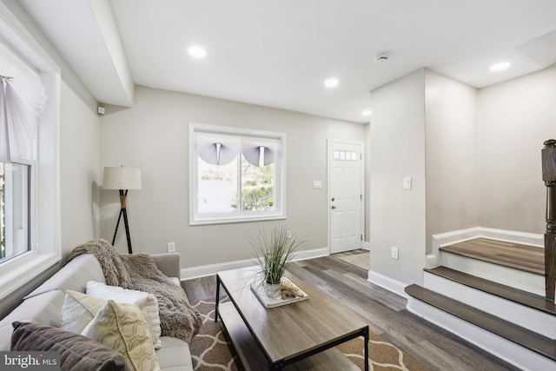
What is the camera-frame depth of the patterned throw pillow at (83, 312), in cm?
96.3
